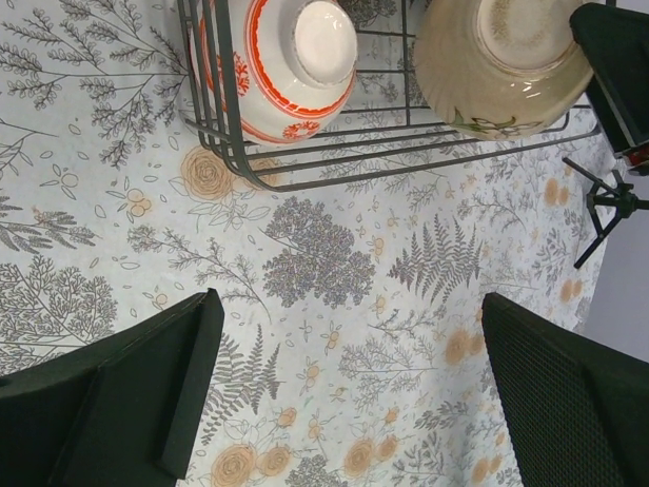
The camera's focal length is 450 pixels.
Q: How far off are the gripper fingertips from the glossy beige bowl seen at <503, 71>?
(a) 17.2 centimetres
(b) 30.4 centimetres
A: (a) 17.2 centimetres
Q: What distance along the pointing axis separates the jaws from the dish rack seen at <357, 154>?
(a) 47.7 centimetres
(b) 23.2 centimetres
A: (b) 23.2 centimetres
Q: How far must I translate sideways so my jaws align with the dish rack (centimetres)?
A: right: 0.4 centimetres
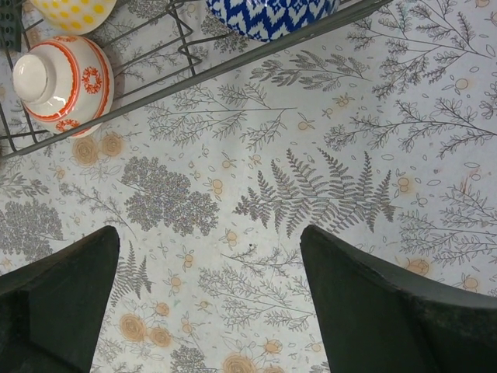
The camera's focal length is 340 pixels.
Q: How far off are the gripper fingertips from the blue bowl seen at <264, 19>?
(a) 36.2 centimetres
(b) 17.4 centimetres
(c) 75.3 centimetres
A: (b) 17.4 centimetres
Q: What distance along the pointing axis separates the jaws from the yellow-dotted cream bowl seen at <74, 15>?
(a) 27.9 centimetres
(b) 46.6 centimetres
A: (a) 27.9 centimetres
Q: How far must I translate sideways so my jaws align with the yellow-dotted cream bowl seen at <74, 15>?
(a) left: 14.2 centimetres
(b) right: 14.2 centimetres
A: (a) left: 14.2 centimetres
